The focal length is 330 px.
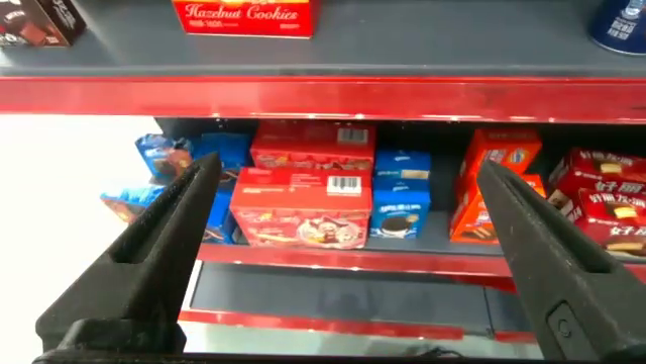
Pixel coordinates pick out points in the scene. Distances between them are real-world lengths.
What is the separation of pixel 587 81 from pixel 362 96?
188 mm

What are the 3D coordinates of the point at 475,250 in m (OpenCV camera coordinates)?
(0.291, 0.121, 0.623)

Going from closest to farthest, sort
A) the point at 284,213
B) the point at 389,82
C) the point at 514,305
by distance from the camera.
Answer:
1. the point at 389,82
2. the point at 284,213
3. the point at 514,305

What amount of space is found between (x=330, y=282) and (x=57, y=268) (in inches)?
35.46

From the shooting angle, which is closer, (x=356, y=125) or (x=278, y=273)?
(x=356, y=125)

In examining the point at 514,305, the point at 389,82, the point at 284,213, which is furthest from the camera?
the point at 514,305

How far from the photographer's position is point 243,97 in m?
0.32

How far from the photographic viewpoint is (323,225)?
57.0 centimetres

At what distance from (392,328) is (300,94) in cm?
79.6

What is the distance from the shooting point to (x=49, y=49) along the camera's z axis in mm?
365

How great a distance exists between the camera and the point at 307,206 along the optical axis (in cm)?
53.7

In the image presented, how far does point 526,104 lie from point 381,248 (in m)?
0.39

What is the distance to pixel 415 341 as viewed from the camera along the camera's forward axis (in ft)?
3.15

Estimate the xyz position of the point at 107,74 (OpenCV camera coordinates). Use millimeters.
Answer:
(-221, -115, 336)

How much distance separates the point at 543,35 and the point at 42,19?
1.693ft

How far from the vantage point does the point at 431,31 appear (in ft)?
1.09

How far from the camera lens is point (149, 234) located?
0.09 meters

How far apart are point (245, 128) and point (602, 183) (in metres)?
0.68

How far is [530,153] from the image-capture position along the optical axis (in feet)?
1.80

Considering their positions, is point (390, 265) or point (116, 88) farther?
point (390, 265)

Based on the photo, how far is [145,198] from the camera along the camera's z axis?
633 mm

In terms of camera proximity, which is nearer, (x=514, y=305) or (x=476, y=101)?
(x=476, y=101)

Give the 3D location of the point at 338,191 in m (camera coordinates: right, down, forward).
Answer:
(0.027, 0.009, 0.549)
